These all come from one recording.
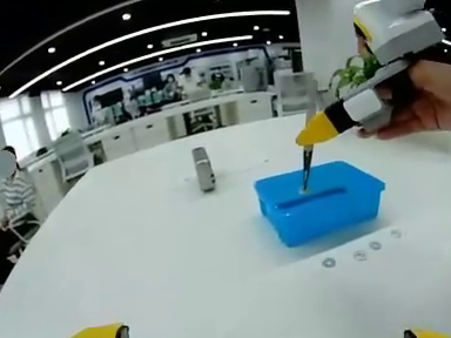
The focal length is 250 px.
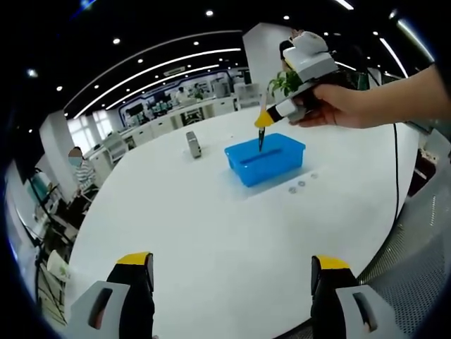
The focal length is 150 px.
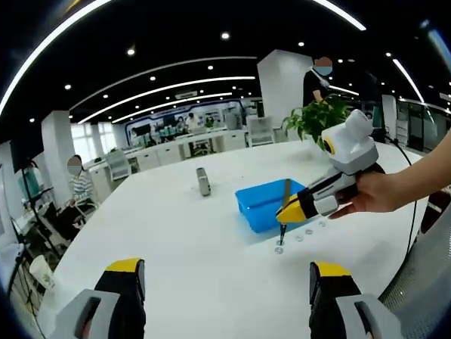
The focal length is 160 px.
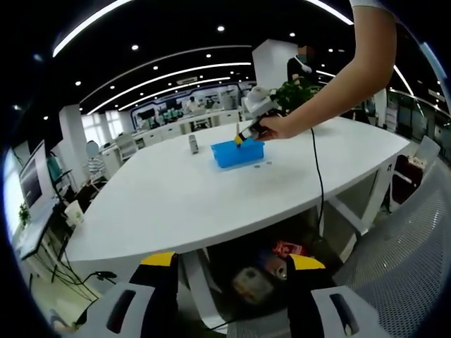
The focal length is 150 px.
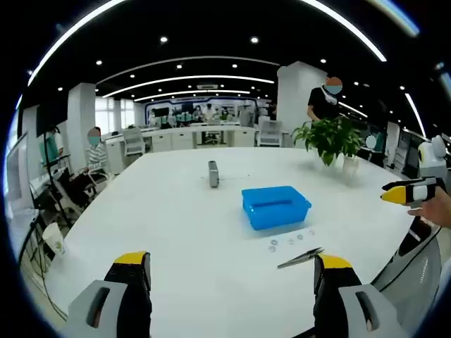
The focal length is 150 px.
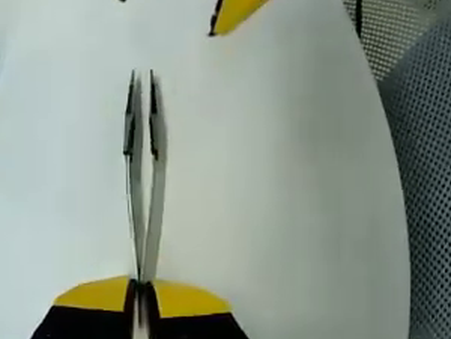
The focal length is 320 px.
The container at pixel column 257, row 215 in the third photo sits 30.1cm from the camera.
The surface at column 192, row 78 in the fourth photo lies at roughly 442.4cm from the camera.
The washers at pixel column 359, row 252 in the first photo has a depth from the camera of 25.9cm.
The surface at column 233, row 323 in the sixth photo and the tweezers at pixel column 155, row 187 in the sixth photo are 7.6cm apart.
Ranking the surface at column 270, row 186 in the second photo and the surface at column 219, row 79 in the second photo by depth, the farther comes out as the surface at column 219, row 79 in the second photo.
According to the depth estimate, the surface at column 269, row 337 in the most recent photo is 13.0cm from the camera.
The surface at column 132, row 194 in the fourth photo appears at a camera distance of 42.6cm.
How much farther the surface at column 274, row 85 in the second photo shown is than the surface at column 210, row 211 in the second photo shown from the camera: 35.2cm.
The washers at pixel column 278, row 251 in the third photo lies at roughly 25.3cm from the camera.
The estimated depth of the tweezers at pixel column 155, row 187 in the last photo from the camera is 14.1cm.
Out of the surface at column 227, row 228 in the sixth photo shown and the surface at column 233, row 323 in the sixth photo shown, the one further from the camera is the surface at column 227, row 228 in the sixth photo shown.
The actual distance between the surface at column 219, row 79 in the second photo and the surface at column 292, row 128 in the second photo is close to 513.6cm.
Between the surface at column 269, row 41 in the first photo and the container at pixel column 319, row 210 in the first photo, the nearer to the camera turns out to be the container at pixel column 319, row 210 in the first photo.
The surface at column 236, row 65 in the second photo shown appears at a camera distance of 406.1cm.
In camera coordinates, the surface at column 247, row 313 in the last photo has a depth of 13.1cm.
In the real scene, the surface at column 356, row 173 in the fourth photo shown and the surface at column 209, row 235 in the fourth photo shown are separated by 44.2cm, point to point.
